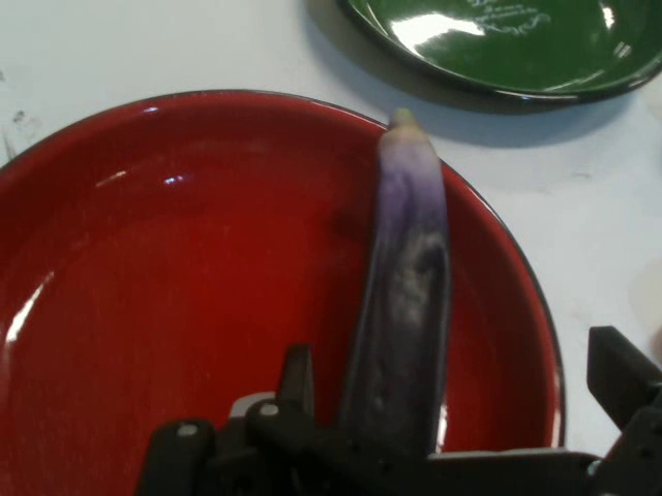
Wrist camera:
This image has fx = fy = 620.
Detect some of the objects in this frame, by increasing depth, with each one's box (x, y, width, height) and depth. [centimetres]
1. purple eggplant: [339, 110, 112, 347], 21.2 cm
2. red bowl: [0, 91, 564, 405], 27.9 cm
3. green bowl: [338, 0, 324, 104], 38.2 cm

